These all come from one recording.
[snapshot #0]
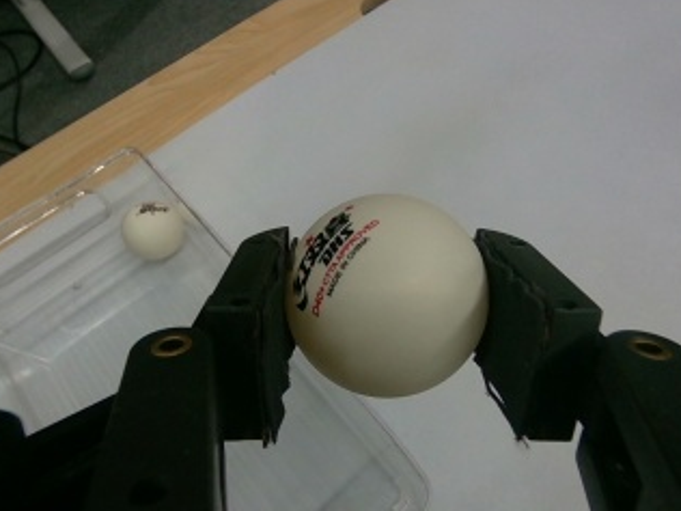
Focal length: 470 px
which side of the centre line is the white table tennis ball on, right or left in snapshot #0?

left

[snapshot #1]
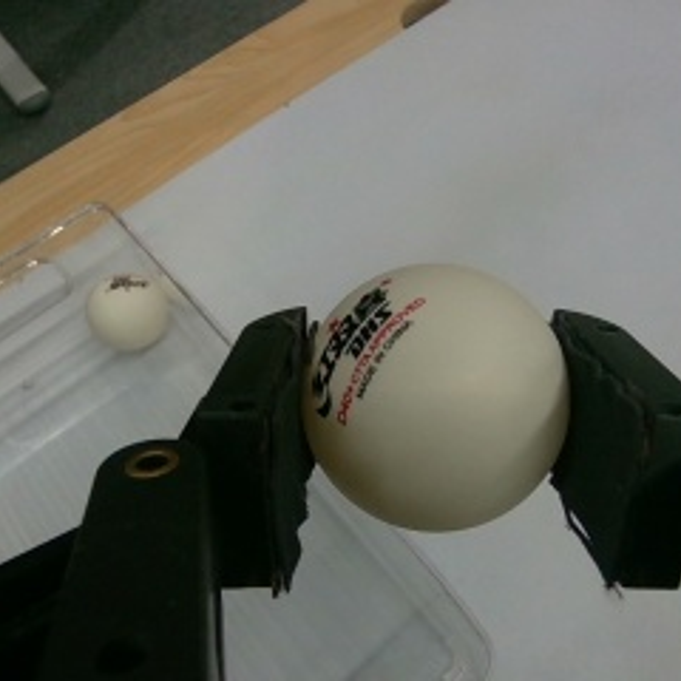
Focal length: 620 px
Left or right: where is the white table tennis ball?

left

